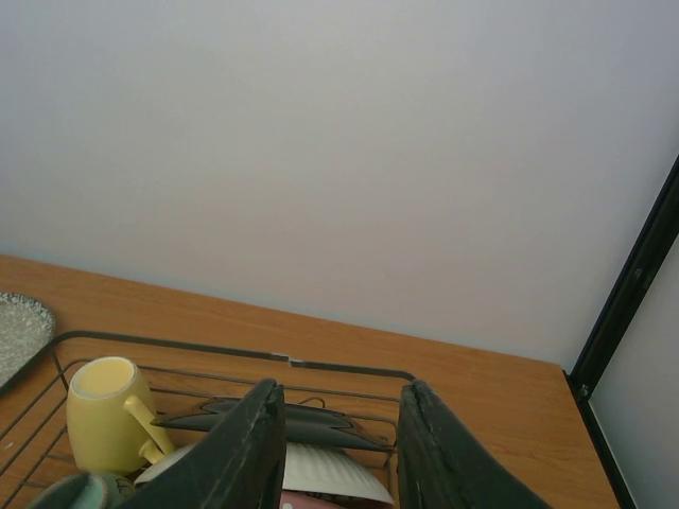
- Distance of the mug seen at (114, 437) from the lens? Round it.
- 15 inches
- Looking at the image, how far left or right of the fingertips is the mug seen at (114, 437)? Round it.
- 9 inches to the left
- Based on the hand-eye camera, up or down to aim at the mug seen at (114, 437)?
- Down
